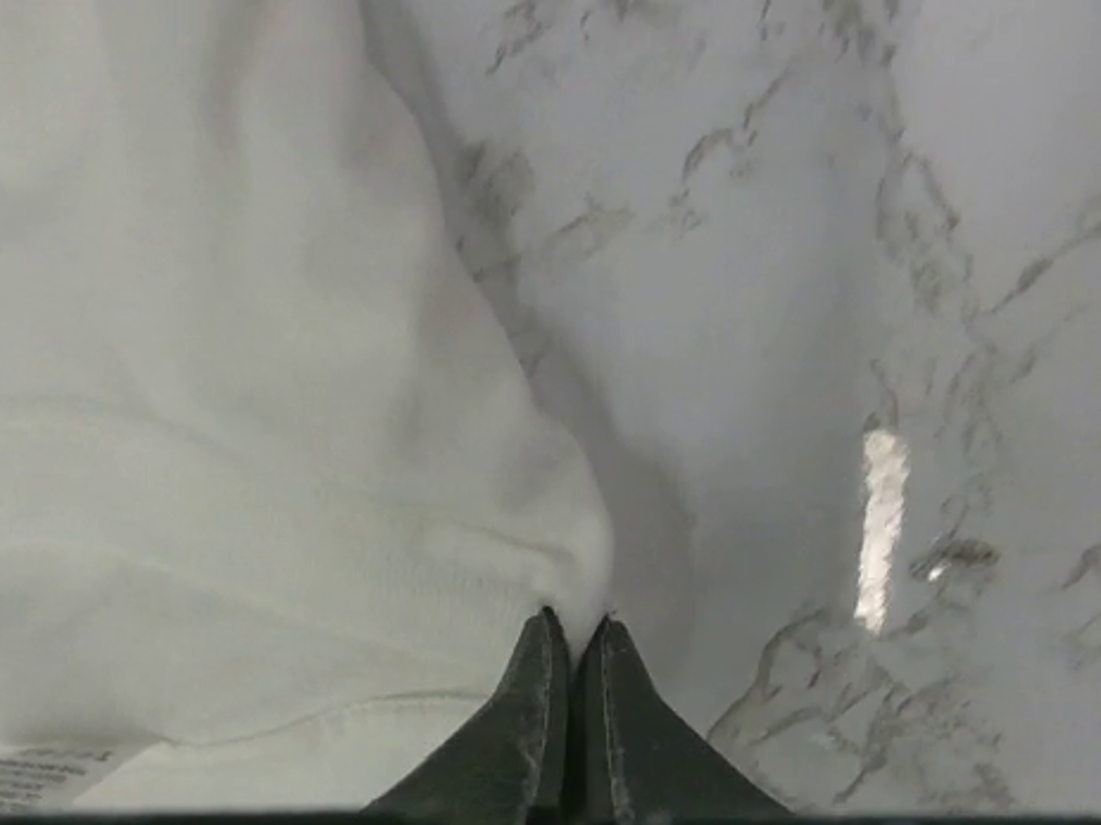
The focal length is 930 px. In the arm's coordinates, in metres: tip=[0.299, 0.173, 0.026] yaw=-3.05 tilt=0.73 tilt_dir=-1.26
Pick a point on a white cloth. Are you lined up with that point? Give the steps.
White cloth: pixel (208, 486)
Spot straight below the gripper: (591, 626)
Gap right in the image ≈ -0.067 m
Gap up in the image ≈ 0.023 m
Image right, in the arm's axes = (cos(yaw), sin(yaw)) = (cos(-3.05), sin(-3.05)) = (-0.996, -0.091)
Image up, in the arm's axes = (-sin(yaw), cos(yaw)) = (0.091, -0.996)
Move = gap right × image right + gap up × image up = -0.067 × (-0.996, -0.091) + 0.023 × (0.091, -0.996) = (0.069, -0.017) m
New position = tip + move = (0.299, 0.173) + (0.069, -0.017) = (0.368, 0.156) m
Distance to move = √(0.069² + (-0.017)²) = 0.071 m
Lined up (within 0.02 m)? 0.071 ≥ 0.02, so no
